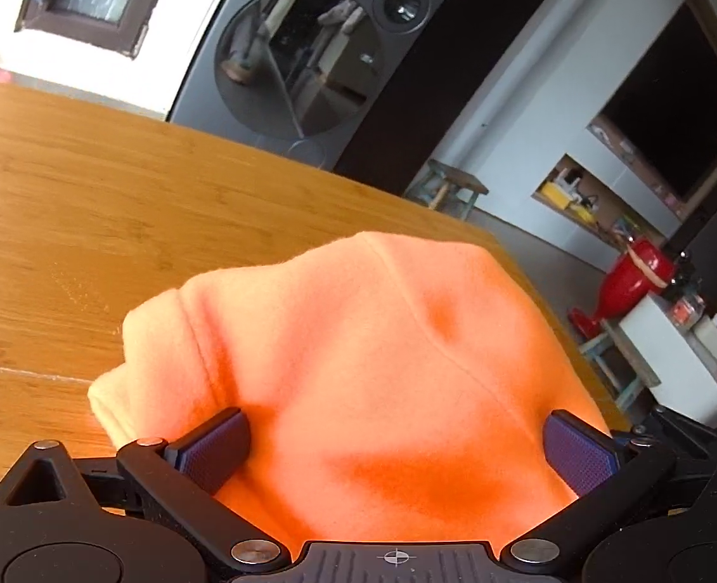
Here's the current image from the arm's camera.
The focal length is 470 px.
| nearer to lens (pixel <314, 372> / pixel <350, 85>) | pixel <314, 372> |
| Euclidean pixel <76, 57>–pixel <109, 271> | 1.42 m |
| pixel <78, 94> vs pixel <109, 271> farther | pixel <78, 94> |
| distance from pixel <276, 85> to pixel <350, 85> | 0.25 m |
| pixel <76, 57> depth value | 1.17 m |
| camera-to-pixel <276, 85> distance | 1.40 m |
